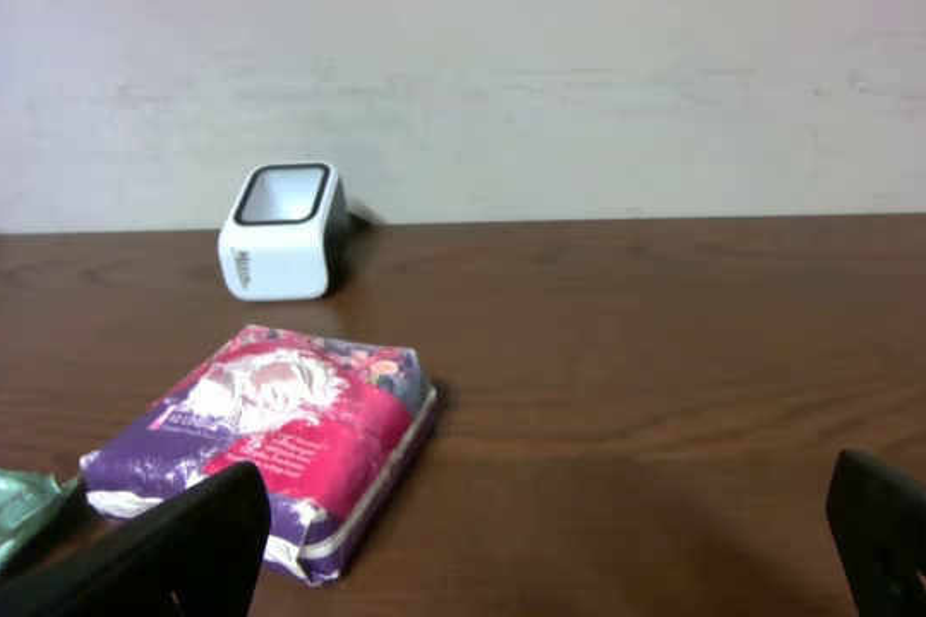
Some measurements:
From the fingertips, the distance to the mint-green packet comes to 0.294 meters.
